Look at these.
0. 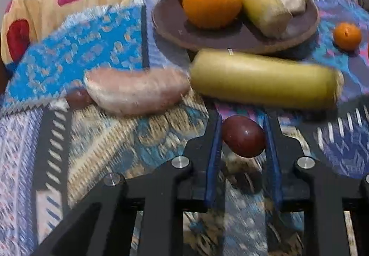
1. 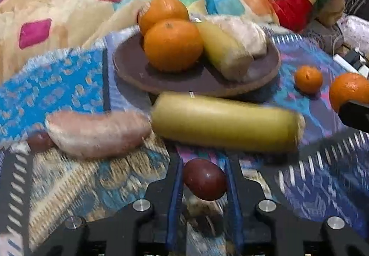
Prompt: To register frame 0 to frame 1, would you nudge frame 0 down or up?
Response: down

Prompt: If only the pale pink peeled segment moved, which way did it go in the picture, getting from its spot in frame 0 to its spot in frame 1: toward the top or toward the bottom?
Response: toward the bottom

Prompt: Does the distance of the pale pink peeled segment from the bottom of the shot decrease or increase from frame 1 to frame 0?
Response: increase

